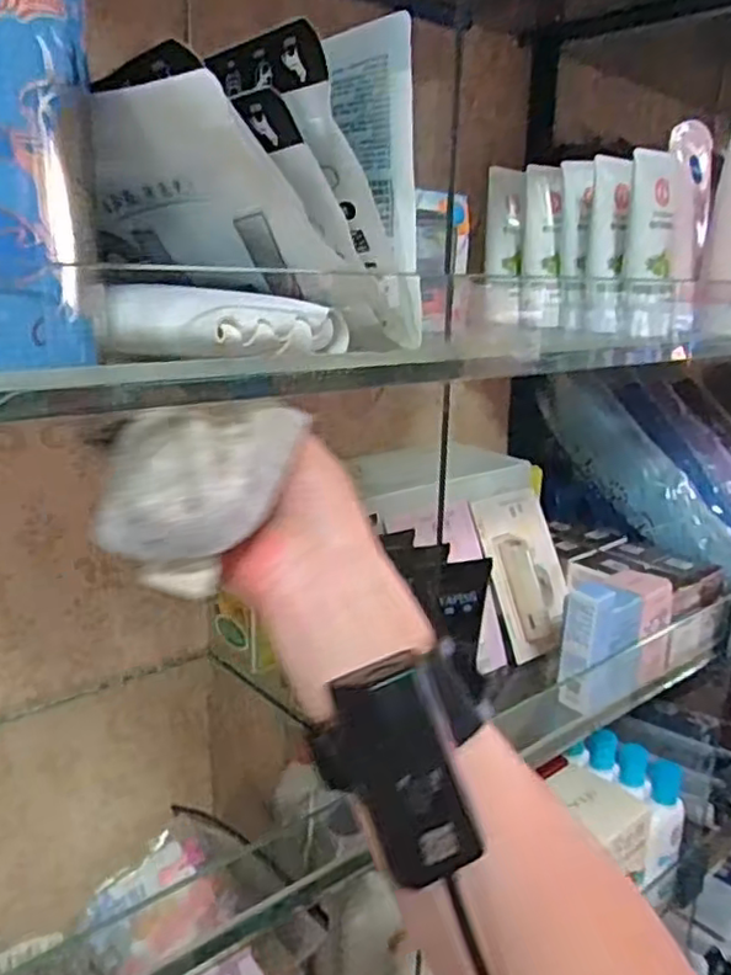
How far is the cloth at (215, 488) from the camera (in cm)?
29.1
